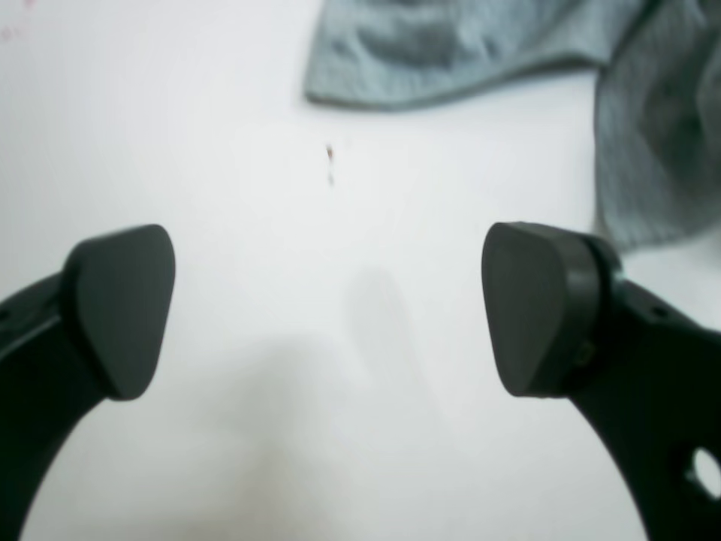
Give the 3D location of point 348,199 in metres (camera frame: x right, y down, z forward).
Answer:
(-0.006, -0.036, 0.207)

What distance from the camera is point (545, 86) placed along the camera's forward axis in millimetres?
209

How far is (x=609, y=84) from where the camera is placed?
0.20 m

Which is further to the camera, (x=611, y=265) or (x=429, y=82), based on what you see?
(x=429, y=82)

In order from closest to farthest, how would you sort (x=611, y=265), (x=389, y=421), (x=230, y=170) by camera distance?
1. (x=611, y=265)
2. (x=389, y=421)
3. (x=230, y=170)

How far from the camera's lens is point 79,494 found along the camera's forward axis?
179 millimetres

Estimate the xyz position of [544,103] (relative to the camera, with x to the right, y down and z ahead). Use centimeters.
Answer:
(9.0, -8.2, 20.6)

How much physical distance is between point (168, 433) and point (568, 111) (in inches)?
9.54

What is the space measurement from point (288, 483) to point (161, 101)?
242 millimetres

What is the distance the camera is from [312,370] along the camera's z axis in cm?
18.0

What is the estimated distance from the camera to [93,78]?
0.926 ft

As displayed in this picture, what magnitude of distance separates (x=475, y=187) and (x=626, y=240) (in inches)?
2.59

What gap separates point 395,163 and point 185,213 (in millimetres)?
119

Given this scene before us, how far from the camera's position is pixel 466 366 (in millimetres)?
169

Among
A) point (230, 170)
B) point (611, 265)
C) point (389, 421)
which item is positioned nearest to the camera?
point (611, 265)

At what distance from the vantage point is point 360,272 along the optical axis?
0.19 meters

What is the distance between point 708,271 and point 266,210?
0.641ft

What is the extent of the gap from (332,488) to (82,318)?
0.13 meters

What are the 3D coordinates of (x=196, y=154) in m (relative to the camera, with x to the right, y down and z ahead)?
(-0.098, -0.069, 0.239)

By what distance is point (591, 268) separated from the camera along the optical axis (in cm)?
6.9

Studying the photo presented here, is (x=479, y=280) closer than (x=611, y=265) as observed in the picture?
No

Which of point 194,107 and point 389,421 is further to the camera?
point 194,107

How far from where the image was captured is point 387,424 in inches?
6.55
